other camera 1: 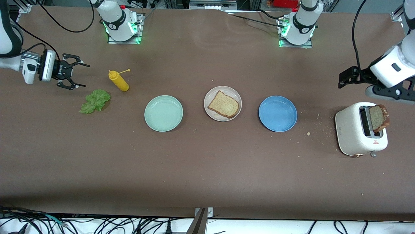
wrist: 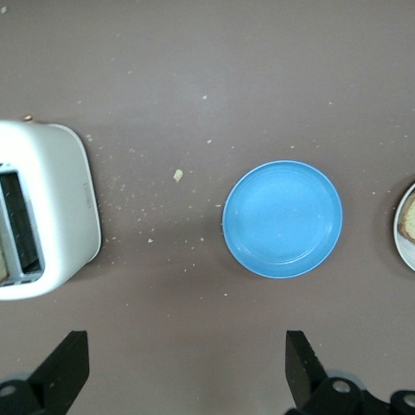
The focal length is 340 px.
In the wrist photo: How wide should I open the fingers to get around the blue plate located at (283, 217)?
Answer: About 20 cm, judging by the image.
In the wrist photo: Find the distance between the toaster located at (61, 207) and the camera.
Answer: Approximately 42 cm.
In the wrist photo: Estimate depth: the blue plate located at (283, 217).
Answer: Approximately 57 cm.
